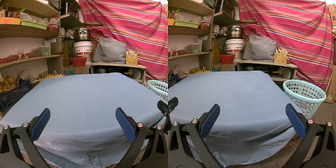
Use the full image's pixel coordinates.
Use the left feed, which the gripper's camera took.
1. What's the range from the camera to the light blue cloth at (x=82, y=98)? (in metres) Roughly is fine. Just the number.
0.33
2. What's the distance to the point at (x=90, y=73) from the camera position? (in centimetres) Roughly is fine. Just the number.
107
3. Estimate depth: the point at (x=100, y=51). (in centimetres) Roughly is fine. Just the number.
109
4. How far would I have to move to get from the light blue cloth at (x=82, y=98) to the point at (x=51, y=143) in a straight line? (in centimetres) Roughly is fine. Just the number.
22
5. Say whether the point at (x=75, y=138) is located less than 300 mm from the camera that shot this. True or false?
true
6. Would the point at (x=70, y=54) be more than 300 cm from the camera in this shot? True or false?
false
